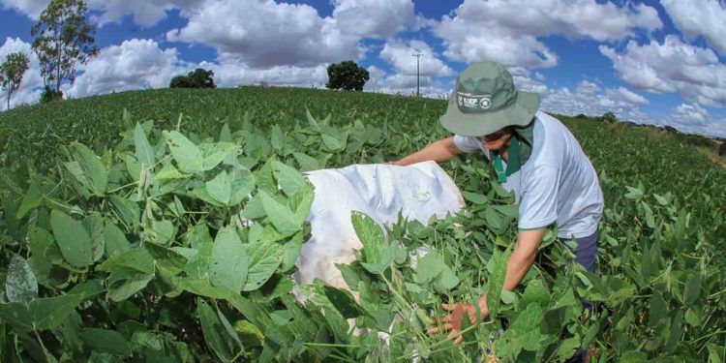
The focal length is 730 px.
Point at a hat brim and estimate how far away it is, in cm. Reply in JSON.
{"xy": [490, 118], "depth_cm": 252.1}
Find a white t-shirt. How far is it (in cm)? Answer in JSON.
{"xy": [553, 181], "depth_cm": 246.6}
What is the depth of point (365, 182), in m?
2.330
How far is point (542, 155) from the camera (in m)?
2.509
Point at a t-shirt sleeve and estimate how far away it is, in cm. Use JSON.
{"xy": [539, 198], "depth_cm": 240.3}
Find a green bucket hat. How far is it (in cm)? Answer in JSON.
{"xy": [487, 102], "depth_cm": 252.5}
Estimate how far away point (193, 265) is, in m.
1.568
